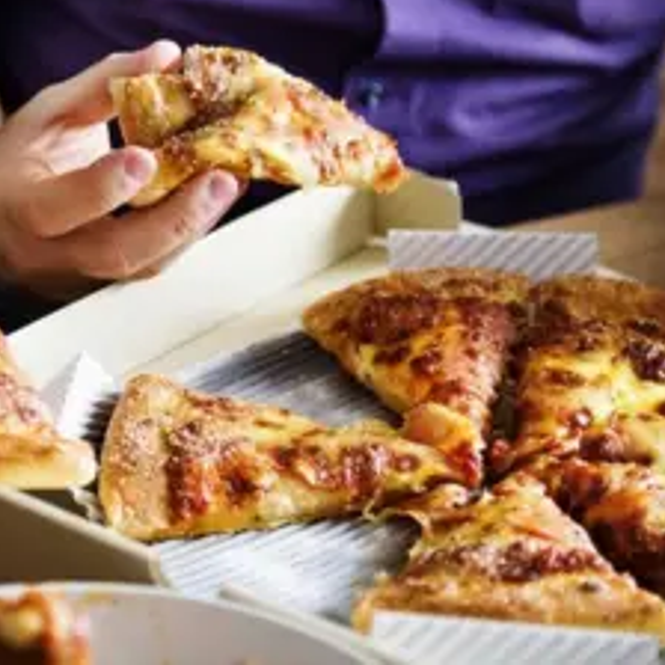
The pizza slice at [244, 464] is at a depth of 46.3 in.
